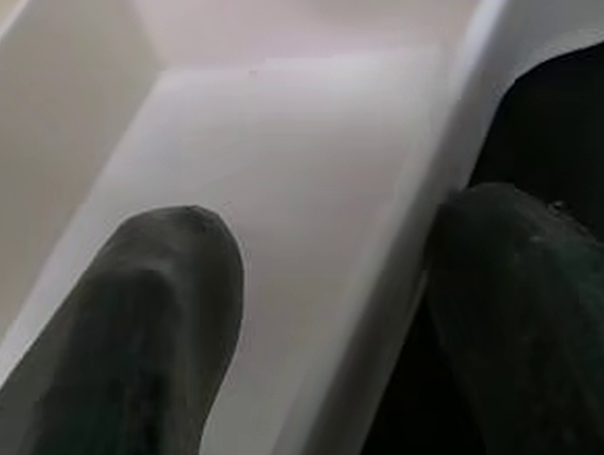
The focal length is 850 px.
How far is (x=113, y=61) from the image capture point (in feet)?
0.469

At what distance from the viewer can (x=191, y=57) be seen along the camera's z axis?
0.150 meters

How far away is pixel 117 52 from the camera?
0.143 metres

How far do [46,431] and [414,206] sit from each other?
49 millimetres

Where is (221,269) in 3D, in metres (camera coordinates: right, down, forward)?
(-0.008, 0.004, 0.084)

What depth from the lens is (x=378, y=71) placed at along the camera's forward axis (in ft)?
0.451

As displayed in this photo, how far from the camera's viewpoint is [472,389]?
81mm

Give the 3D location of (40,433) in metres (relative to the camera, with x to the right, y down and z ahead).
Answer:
(-0.018, 0.014, 0.059)

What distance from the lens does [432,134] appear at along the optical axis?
0.101 m

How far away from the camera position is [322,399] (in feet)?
0.283

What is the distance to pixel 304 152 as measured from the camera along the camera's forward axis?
13.6cm

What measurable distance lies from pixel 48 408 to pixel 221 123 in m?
0.088

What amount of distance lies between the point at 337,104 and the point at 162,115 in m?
0.031

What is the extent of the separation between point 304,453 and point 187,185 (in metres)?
0.063

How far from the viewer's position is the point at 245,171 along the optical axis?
13.7cm

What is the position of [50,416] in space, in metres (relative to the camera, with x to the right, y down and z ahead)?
(-0.018, 0.013, 0.060)

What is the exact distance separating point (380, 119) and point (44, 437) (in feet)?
0.283
